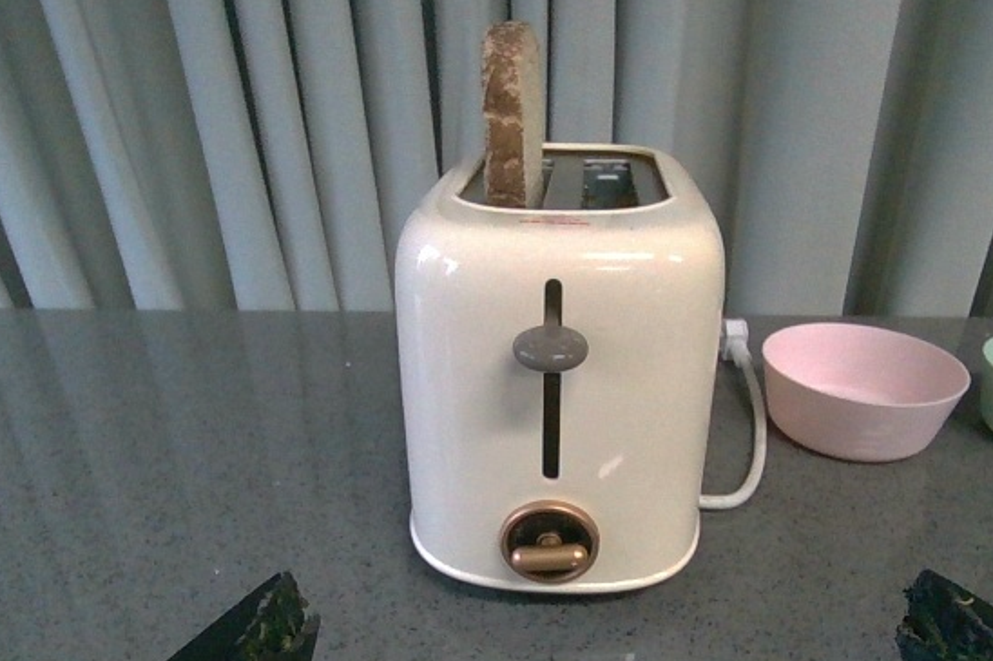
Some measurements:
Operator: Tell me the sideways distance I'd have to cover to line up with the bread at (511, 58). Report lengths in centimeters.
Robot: Left: 1.5 cm.
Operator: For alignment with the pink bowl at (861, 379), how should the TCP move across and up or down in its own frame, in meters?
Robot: Right: 0.215 m and down: 0.142 m.
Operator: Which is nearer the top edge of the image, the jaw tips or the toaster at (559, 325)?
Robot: The toaster at (559, 325).
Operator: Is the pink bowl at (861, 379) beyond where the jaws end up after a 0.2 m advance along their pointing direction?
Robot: Yes.
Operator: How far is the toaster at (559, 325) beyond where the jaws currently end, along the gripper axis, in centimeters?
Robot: 15.0 cm.
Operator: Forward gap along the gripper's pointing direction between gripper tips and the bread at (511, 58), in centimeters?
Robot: 24.9 cm.
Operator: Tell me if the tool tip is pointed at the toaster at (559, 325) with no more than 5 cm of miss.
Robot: Yes.
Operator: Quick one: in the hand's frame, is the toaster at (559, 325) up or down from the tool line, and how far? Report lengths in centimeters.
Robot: Down: 2.1 cm.
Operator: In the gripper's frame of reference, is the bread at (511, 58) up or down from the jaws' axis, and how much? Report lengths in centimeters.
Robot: Up: 5.4 cm.
